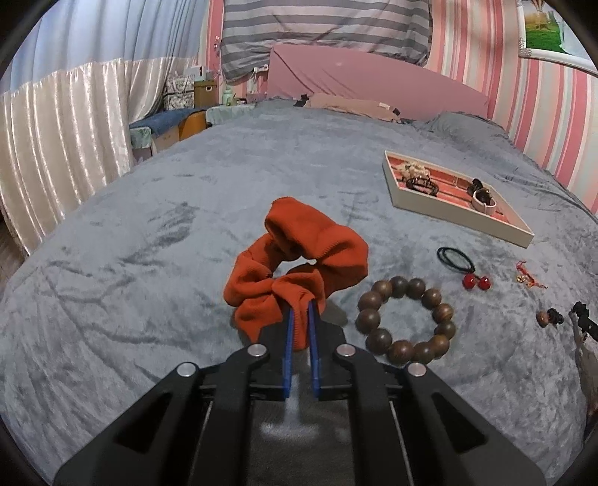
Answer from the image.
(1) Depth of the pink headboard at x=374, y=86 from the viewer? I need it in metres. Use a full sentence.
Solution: From the lens, the pink headboard at x=374, y=86 is about 1.443 m away.
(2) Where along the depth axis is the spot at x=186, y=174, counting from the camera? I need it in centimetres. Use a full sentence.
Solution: Relative to the camera, the spot at x=186, y=174 sits at a depth of 37.1 cm.
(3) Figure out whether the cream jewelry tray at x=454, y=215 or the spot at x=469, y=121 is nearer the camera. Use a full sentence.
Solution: Between the spot at x=469, y=121 and the cream jewelry tray at x=454, y=215, the one that comes first in depth is the cream jewelry tray at x=454, y=215.
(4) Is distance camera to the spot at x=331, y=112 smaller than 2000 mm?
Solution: yep
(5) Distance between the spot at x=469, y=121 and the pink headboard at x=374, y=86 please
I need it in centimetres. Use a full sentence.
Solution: The spot at x=469, y=121 and the pink headboard at x=374, y=86 are 80.0 cm apart.
